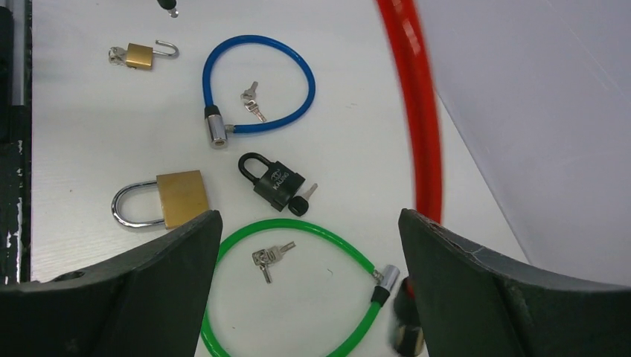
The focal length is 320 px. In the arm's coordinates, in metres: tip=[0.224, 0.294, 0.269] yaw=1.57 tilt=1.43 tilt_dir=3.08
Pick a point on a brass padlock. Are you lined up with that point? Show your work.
Brass padlock: at (180, 185)
Spot straight below the gripper: (221, 303)
Gap right in the image ~ -0.068 m
Gap up in the image ~ 0.125 m
Image right, in the arm's axes = (cos(yaw), sin(yaw)) = (cos(1.57), sin(1.57)) = (0.001, 1.000)
Image up, in the arm's axes = (-sin(yaw), cos(yaw)) = (-1.000, 0.001)
Move = gap right * image right + gap up * image up = -0.068 * (0.001, 1.000) + 0.125 * (-1.000, 0.001) = (-0.125, -0.068) m
Target = tip + move = (0.224, 0.294) + (-0.125, -0.068) = (0.099, 0.226) m
Distance to move = sqrt((-0.125)**2 + (-0.068)**2) = 0.142 m
Lined up (within 0.02 m)? 0.142 >= 0.02, so no
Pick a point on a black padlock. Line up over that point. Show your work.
Black padlock: at (277, 185)
Spot straight below the gripper: (221, 303)
Gap right in the image ~ 0.046 m
Gap up in the image ~ 0.144 m
Image right, in the arm's axes = (cos(yaw), sin(yaw)) = (cos(1.57), sin(1.57)) = (0.001, 1.000)
Image up, in the arm's axes = (-sin(yaw), cos(yaw)) = (-1.000, 0.001)
Move = gap right * image right + gap up * image up = 0.046 * (0.001, 1.000) + 0.144 * (-1.000, 0.001) = (-0.144, 0.046) m
Target = tip + move = (0.224, 0.294) + (-0.144, 0.046) = (0.080, 0.340) m
Distance to move = sqrt((-0.144)**2 + 0.046**2) = 0.151 m
Lined up before moving (within 0.02 m)? 0.151 >= 0.02, so no
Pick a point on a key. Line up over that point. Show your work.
Key: at (298, 202)
Spot straight below the gripper: (221, 303)
Gap right in the image ~ 0.083 m
Gap up in the image ~ 0.134 m
Image right, in the arm's axes = (cos(yaw), sin(yaw)) = (cos(1.57), sin(1.57)) = (0.001, 1.000)
Image up, in the arm's axes = (-sin(yaw), cos(yaw)) = (-1.000, 0.001)
Move = gap right * image right + gap up * image up = 0.083 * (0.001, 1.000) + 0.134 * (-1.000, 0.001) = (-0.134, 0.083) m
Target = tip + move = (0.224, 0.294) + (-0.134, 0.083) = (0.090, 0.377) m
Distance to move = sqrt((-0.134)**2 + 0.083**2) = 0.158 m
Lined up before moving (within 0.02 m)? 0.158 >= 0.02, so no
